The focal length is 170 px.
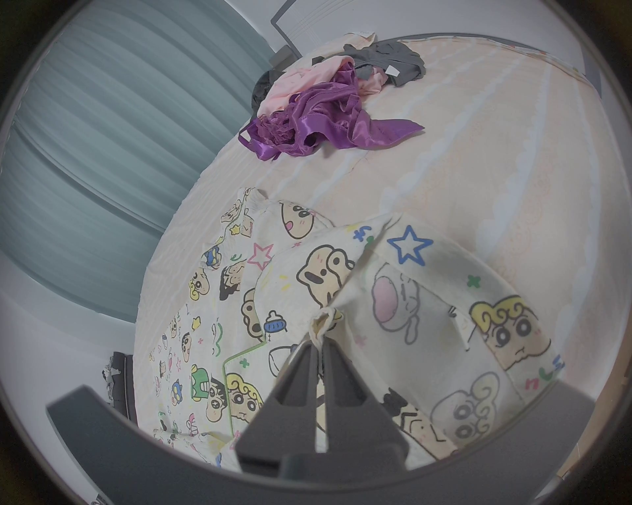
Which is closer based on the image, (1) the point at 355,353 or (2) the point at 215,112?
(1) the point at 355,353

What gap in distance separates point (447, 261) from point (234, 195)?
0.374 metres

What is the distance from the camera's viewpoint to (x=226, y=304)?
0.568 feet

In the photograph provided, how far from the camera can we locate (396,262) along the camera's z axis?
10.1cm

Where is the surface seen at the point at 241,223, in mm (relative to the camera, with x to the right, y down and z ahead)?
(-114, -45, 249)

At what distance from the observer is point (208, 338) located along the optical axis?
0.182m

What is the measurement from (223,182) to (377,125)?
17.53 inches

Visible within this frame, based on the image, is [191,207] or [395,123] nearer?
[395,123]

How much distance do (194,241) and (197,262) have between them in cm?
10.3

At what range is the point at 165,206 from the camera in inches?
43.78

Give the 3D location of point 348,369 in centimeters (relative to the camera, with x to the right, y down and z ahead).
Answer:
(1.4, 5.1, 6.5)

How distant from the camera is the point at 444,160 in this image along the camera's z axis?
11.3cm

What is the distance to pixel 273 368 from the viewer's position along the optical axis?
112mm

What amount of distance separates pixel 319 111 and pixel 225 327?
0.900ft

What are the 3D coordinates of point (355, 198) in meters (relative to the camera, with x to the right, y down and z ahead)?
(0.037, -0.050, 0.150)

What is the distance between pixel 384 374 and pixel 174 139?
1.611 meters

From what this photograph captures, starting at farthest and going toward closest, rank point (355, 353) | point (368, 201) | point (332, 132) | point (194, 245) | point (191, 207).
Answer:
point (191, 207) → point (194, 245) → point (332, 132) → point (368, 201) → point (355, 353)

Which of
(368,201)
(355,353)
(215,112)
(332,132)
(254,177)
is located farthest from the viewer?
(215,112)

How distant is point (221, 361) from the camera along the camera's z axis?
141 millimetres

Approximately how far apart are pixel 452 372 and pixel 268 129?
34.7 cm

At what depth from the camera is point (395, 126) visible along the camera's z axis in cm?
14.8

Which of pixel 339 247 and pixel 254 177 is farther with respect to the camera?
pixel 254 177

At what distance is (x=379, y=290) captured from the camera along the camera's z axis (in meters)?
0.105
